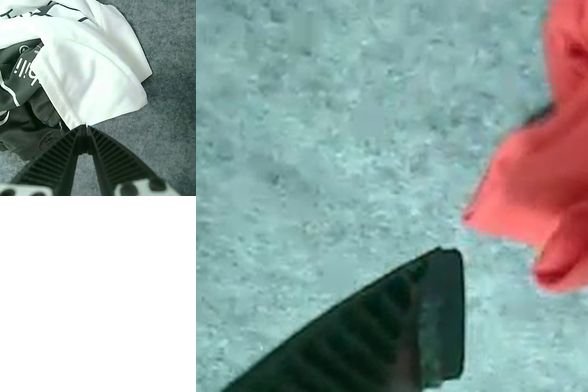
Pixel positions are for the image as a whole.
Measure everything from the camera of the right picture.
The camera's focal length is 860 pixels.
Input: From this vantage point, how far off is the spot at pixel (478, 326)? A rough figure will do.
Output: 181 mm
Input: From this vantage point, how far off is the spot at pixel (225, 185)? A rough figure will do.
Output: 165 mm
Input: From this vantage point, how far off is the spot at pixel (326, 46)? A rough figure will do.
Output: 137 mm
Input: From this vantage point, how far off is the spot at pixel (254, 75)? A rough figure will do.
Output: 145 mm
Input: From this vantage point, how far off is the spot at pixel (199, 20)? A rough figure will do.
Output: 139 mm
Input: From this vantage point, how far off is the spot at pixel (546, 391)? A rough figure will do.
Output: 193 mm
Input: Depth reading at the spot at pixel (240, 195)? A rough figure will do.
Output: 166 mm
Input: Distance between the spot at pixel (254, 75) and the spot at pixel (546, 391) please
A rough figure will do.
Output: 98 mm
